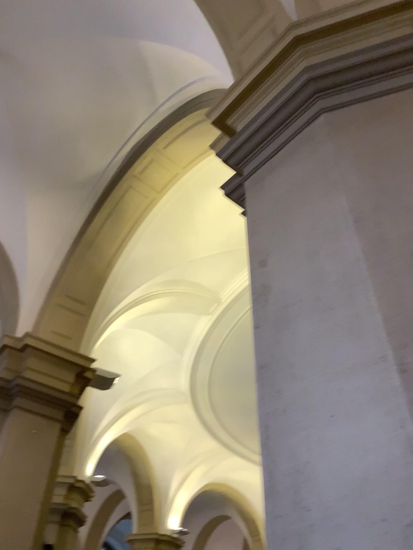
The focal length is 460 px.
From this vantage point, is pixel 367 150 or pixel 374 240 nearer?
pixel 374 240

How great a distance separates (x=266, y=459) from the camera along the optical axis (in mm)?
1555

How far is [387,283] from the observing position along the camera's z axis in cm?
152

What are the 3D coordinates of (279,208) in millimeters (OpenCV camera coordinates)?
(348, -315, 2211)

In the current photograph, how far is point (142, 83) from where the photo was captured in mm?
4863

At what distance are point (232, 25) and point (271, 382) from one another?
2831 millimetres

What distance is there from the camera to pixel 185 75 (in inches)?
173

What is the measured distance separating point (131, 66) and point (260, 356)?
151 inches

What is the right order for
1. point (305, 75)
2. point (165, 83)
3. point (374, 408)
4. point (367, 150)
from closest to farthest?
point (374, 408), point (367, 150), point (305, 75), point (165, 83)

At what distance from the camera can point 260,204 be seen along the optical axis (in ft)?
7.84

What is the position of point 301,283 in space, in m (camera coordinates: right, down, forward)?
(0.37, 0.04, 1.83)

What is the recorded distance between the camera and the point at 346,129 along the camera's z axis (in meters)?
2.16

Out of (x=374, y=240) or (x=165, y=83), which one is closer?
(x=374, y=240)

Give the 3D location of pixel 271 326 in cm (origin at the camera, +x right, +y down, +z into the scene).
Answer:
(26, 21, 186)

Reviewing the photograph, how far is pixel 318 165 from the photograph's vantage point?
212cm

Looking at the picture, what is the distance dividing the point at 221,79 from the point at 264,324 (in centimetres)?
275

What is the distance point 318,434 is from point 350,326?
1.19 feet

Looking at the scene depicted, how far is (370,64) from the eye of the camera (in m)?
2.31

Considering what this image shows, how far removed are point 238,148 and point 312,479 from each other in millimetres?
1918

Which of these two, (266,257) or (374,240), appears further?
(266,257)

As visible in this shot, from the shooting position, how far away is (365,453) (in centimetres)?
128

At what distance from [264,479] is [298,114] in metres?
1.80

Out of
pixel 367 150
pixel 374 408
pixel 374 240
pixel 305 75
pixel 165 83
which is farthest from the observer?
pixel 165 83
